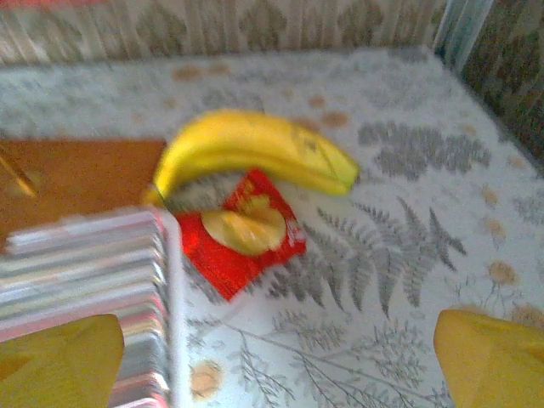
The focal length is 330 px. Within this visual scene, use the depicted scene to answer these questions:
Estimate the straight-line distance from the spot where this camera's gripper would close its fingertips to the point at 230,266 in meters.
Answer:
0.12

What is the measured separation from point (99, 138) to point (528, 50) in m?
0.50

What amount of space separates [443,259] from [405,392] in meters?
0.10

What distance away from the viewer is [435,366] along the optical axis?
20.1 centimetres

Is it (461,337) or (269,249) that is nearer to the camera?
(461,337)

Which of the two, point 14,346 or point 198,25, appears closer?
point 14,346

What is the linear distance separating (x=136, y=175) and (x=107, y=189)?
25mm

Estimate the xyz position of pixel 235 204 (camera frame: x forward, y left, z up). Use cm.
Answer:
(26.0, 3.0, -0.1)

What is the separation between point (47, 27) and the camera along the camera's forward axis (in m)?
0.43

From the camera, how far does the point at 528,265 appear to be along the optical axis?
246mm

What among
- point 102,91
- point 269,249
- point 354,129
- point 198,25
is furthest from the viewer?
point 198,25

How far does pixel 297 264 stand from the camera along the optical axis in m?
0.25

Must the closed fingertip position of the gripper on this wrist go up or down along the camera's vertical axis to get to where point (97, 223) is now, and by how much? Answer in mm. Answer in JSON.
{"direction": "up", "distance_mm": 23}

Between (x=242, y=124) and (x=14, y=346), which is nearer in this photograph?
(x=14, y=346)

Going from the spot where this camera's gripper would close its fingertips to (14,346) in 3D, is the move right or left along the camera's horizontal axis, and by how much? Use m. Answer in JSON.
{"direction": "left", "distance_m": 0.059}

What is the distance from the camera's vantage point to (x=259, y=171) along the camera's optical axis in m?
0.28

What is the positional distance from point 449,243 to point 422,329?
0.255 feet

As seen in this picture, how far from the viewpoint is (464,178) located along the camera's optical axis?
30.6 cm

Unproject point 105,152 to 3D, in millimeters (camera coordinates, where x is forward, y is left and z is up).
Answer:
(299, 153, 46)

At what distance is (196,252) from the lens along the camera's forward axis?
8.50 inches

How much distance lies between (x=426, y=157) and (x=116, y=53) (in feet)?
1.42

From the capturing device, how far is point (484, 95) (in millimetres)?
461

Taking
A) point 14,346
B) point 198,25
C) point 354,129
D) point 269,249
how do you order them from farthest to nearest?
point 198,25 > point 354,129 > point 269,249 > point 14,346

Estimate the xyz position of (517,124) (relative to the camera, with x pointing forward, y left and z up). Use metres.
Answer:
(0.411, -0.304, 0.099)

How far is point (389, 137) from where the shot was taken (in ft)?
1.13

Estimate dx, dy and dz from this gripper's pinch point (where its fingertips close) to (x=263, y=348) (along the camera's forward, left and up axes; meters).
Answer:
(0.115, 0.008, -0.056)

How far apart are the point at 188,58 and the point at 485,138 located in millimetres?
378
